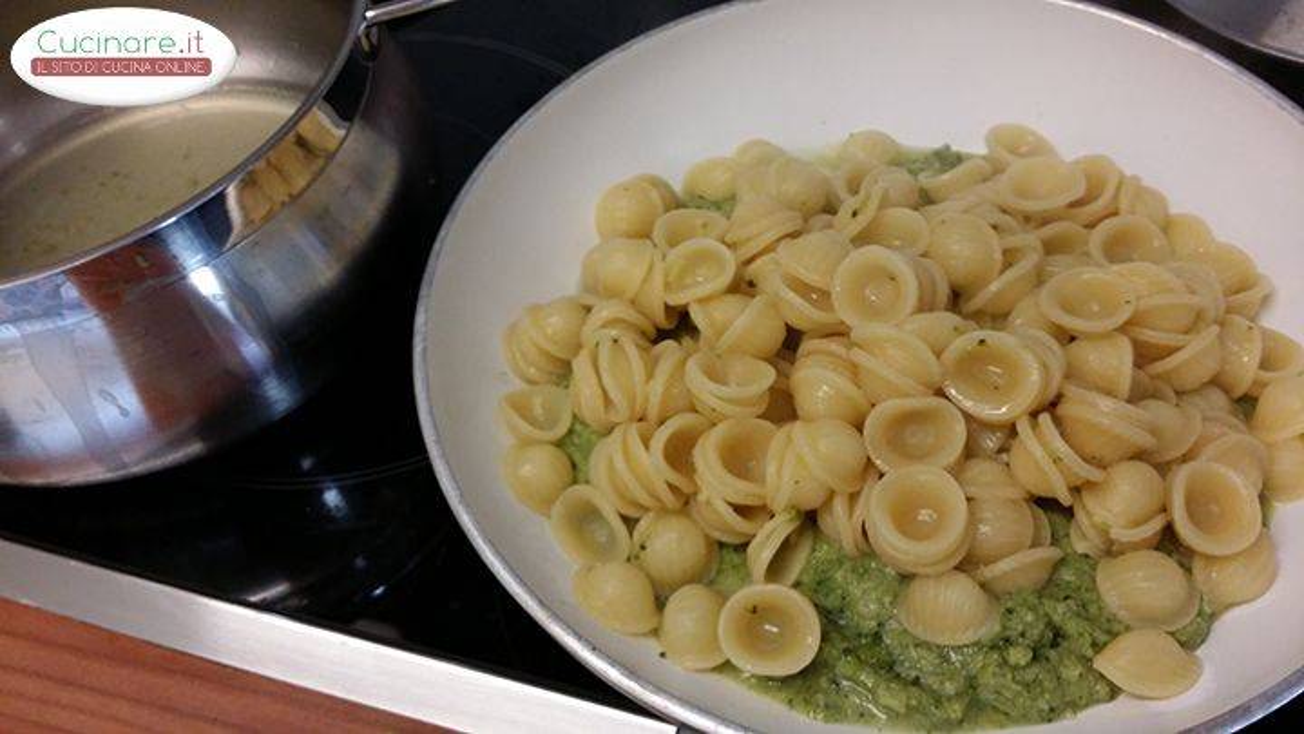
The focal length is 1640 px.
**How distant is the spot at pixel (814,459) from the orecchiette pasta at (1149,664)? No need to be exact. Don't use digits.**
Eight centimetres.

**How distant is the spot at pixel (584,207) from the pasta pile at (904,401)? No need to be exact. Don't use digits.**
Twelve centimetres.

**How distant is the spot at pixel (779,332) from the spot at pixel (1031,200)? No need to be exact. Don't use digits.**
Eight centimetres.

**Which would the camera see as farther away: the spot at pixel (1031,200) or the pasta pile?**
The spot at pixel (1031,200).

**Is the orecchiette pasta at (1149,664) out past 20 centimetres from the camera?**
Yes.

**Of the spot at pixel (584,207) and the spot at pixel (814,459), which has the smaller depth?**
The spot at pixel (814,459).

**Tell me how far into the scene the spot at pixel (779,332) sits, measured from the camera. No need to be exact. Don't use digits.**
Thirty-nine centimetres.

